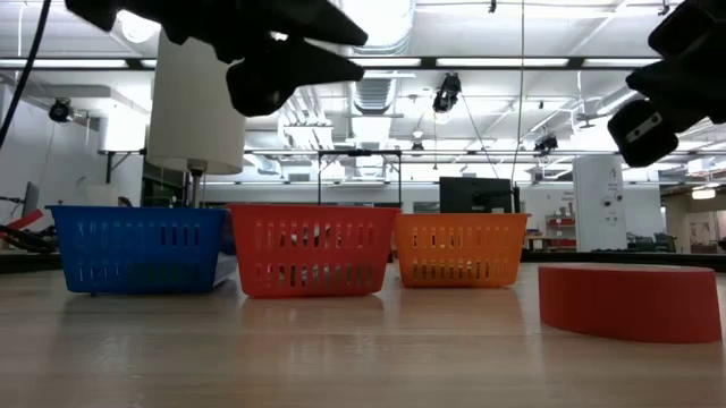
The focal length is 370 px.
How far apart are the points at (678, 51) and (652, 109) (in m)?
0.053
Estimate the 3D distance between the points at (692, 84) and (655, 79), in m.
0.026
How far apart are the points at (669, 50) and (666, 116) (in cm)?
7.2
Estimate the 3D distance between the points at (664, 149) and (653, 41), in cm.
10.5
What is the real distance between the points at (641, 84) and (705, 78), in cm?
4.2
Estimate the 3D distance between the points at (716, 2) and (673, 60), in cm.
8.7
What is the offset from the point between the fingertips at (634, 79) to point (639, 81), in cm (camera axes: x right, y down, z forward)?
0.0, 0.2, -0.5
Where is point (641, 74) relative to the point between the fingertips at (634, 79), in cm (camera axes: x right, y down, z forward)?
0.2, -0.3, -0.4
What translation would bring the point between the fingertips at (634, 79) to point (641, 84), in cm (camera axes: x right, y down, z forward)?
0.3, 0.5, -0.4
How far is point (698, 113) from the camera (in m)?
0.298
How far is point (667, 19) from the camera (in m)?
0.337
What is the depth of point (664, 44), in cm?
34.7
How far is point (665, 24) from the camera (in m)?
0.341
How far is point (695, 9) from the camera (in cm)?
31.9
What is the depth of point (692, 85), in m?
0.277
